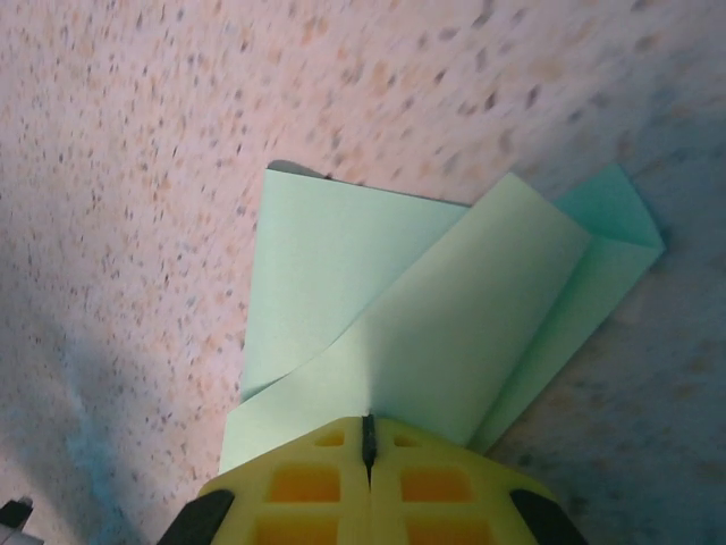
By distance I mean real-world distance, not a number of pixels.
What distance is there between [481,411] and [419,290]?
24 millimetres

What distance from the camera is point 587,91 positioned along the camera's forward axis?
0.063 meters

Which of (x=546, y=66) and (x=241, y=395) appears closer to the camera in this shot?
(x=546, y=66)

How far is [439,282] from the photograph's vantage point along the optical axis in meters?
0.078

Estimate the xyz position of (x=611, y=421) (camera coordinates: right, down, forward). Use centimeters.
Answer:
(3.8, 2.2, 6.8)

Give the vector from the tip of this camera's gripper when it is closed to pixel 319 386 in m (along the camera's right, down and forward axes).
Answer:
(-0.012, -0.010, 0.007)

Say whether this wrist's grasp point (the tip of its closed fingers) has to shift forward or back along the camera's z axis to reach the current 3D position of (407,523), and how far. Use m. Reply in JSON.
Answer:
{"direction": "back", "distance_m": 0.036}

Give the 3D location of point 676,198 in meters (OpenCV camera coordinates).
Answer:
(0.042, -0.011, 0.059)

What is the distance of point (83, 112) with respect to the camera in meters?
0.151

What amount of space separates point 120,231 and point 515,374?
0.133m

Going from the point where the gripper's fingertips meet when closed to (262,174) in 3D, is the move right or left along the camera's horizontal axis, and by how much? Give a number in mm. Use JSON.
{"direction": "left", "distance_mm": 25}

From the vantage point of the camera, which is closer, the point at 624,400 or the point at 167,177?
the point at 624,400

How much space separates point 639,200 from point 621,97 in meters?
0.015

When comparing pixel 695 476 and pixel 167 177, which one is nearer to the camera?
pixel 695 476

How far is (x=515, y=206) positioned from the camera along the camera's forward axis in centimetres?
6.9

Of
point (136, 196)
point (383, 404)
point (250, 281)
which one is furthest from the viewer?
point (136, 196)

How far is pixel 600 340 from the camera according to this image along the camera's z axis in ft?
0.220

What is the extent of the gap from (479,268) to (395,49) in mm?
42

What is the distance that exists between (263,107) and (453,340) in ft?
0.220

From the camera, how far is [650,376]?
0.064m

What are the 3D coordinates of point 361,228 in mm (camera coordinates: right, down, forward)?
(-1, -10, 88)

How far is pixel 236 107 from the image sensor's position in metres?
0.106

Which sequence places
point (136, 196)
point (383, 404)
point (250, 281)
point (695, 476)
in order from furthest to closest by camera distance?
point (136, 196), point (250, 281), point (383, 404), point (695, 476)

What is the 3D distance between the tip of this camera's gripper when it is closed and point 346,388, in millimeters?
12

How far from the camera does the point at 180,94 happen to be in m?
0.118

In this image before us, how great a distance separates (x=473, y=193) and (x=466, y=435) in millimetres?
43

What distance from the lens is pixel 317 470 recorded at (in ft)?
0.233
